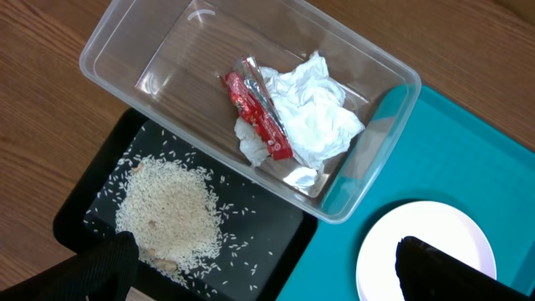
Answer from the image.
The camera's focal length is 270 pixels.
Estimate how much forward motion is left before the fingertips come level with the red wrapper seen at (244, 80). About 10.1 in along the axis.
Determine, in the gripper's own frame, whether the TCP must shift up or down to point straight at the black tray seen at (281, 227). Move down.
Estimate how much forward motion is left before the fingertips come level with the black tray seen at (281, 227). About 8.3 in along the axis.
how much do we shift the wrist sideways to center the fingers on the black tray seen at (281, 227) I'd say 0.7 in to the right.
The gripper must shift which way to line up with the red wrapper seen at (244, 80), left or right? Should be left.
